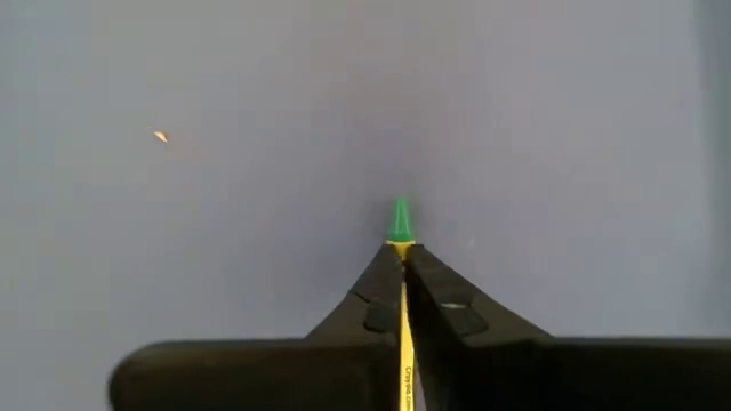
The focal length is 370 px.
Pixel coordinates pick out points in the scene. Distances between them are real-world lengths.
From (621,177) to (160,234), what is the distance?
0.481 ft

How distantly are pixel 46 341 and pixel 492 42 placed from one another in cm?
15.7

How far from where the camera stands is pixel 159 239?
10.5cm

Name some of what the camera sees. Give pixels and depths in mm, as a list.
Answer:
- green crayon (400, 223): 112 mm

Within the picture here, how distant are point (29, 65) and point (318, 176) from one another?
8.2 centimetres

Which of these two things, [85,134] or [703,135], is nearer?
[85,134]

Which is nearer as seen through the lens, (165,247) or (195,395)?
(195,395)

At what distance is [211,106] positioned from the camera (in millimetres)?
104

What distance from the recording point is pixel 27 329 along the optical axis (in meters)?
0.103

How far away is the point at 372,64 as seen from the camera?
109 mm

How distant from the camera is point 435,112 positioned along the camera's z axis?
0.113 metres

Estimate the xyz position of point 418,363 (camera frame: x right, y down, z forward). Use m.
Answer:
(0.013, 0.037, 0.085)

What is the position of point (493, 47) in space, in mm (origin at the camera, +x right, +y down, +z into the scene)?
(40, -48, 113)

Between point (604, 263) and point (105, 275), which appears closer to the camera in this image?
point (105, 275)

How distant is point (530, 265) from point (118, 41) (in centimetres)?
13.9

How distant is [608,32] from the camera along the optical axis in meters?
0.118

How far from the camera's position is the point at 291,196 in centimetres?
10.9

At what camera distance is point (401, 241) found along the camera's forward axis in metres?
0.109
